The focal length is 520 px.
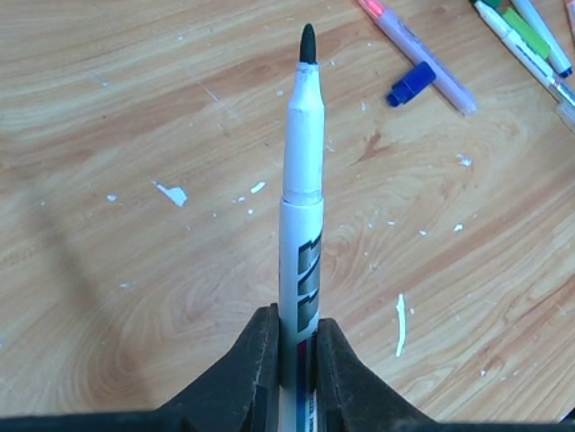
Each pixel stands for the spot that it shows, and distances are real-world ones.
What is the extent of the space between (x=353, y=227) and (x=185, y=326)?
10.3 cm

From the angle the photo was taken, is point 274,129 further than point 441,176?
No

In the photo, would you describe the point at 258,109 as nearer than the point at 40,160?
No

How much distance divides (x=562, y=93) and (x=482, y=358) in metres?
0.193

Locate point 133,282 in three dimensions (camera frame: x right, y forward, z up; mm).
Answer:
(-69, 232, -30)

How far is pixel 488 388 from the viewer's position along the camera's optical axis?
0.290 m

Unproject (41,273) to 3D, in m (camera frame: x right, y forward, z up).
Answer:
(-0.103, 0.219, -0.024)

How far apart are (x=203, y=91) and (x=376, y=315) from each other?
146mm

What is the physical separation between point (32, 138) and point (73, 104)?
0.024 meters

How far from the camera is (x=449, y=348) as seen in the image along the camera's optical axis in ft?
0.937

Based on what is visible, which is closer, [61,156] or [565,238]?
[61,156]

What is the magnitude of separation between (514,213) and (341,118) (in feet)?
0.425

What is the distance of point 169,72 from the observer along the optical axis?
26.0 centimetres

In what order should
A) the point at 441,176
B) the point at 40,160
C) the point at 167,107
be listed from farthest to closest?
the point at 441,176, the point at 167,107, the point at 40,160

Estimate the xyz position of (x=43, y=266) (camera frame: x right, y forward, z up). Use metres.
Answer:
(-0.103, 0.220, -0.022)

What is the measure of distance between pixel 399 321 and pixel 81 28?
214 mm

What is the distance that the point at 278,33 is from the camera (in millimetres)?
288

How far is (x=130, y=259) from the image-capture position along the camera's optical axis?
9.20 inches

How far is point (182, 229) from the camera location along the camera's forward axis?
245 mm

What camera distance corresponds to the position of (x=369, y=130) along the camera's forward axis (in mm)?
297

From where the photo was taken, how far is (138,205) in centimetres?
24.0

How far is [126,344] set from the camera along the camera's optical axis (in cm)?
22.5

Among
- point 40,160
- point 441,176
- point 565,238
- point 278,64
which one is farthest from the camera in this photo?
point 565,238
